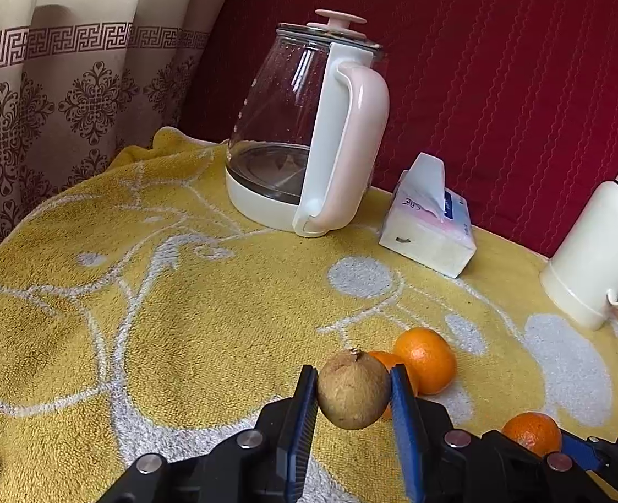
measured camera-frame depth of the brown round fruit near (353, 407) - 10cm.
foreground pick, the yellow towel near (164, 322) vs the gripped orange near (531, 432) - The gripped orange.
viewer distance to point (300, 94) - 27cm.
